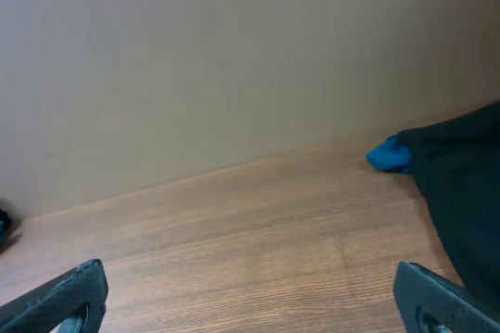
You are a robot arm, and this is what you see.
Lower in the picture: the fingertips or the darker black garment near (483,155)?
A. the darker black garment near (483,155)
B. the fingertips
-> B
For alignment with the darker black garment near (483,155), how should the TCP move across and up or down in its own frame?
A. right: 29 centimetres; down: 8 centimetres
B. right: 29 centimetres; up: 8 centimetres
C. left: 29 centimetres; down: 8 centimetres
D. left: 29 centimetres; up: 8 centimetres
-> A
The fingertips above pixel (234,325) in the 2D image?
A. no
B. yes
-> B
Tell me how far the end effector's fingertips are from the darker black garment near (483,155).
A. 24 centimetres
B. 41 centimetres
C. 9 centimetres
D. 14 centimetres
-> B
